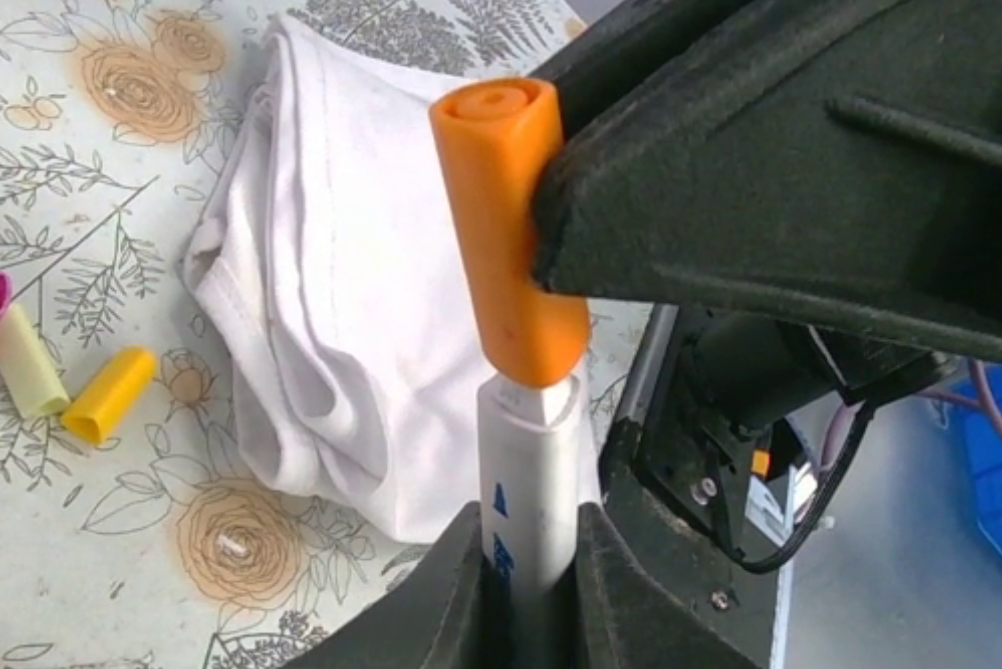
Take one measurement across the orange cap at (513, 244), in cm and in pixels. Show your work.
Real size ≈ 3.1 cm
Endpoints: (490, 82), (533, 386)
Apparent size = √((533 - 490)² + (386 - 82)²) = 307 px
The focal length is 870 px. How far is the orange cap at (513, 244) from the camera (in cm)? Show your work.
Distance from the camera = focal length · real size / apparent size = 870 · 3.1 / 307 = 8.8 cm
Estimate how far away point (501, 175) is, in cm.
8.0
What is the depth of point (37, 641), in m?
0.21
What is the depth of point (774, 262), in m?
0.10
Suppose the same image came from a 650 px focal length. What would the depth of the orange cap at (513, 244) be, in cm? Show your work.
Distance from the camera = focal length · real size / apparent size = 650 · 3.1 / 307 = 6.6 cm
